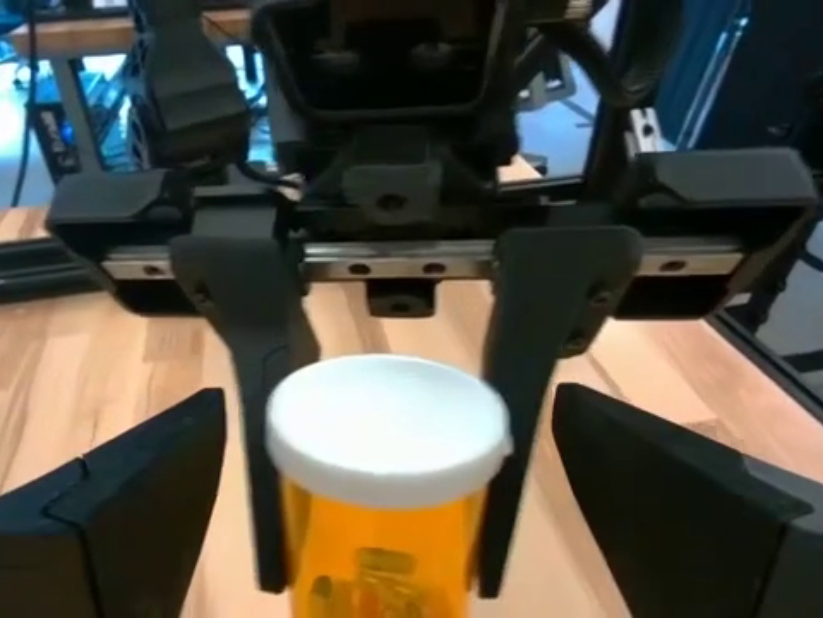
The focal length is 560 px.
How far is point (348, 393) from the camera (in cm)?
10.9
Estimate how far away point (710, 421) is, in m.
0.329
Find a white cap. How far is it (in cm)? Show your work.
Position in the image: (388, 423)
Edges: (268, 431), (508, 431)
Span in the image = 508 − 268 = 240 px
Actual span ≈ 4.3 cm
Depth = focal length × actual span ÷ span in the image = 560 × 4.3 ÷ 240 = 10.0 cm
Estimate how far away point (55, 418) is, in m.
0.353
